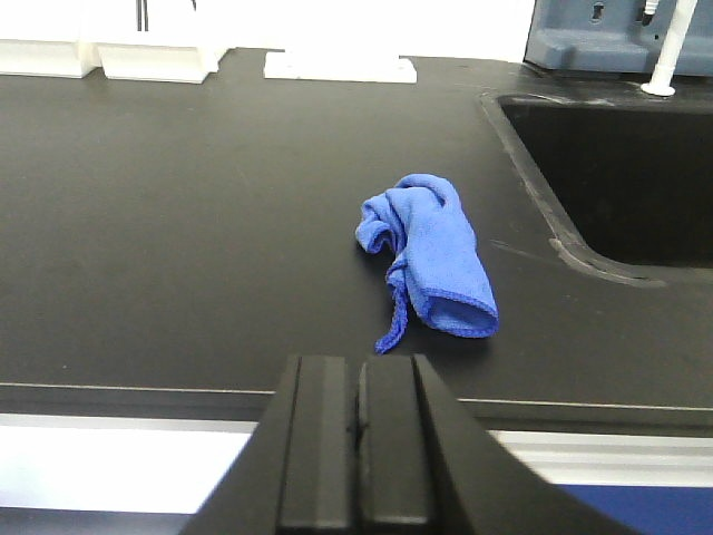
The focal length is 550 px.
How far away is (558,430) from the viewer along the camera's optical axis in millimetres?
313

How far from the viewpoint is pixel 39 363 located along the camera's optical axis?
31.7 centimetres

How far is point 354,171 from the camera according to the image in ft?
1.790

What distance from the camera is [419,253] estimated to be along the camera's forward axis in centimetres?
35.3

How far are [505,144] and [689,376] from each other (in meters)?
0.347

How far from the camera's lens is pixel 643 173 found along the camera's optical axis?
80.4cm

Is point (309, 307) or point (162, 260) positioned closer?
point (309, 307)

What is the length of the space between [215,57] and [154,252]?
0.478 metres

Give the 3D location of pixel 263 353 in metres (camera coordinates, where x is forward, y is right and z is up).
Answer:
(0.330, -0.054, -0.063)

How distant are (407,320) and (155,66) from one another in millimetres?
565

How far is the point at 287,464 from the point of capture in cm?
8.2

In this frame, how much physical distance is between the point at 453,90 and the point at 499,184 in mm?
290

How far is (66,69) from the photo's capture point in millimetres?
740

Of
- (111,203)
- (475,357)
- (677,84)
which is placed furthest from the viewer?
(677,84)

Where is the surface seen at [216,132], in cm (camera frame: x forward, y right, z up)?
(61.1, -15.2, 13.0)

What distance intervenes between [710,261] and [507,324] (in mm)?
684

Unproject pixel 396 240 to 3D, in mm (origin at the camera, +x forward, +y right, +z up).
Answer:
(410, 31, 7)

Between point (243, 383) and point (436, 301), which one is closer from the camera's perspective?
point (243, 383)

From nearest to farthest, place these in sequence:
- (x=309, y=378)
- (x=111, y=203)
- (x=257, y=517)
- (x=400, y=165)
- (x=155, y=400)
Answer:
(x=257, y=517)
(x=309, y=378)
(x=155, y=400)
(x=111, y=203)
(x=400, y=165)

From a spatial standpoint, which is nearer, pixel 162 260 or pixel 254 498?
pixel 254 498

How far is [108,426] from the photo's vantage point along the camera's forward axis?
1.024 ft

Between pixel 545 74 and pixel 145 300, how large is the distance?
71.8cm

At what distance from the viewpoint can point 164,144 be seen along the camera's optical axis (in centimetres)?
57.7
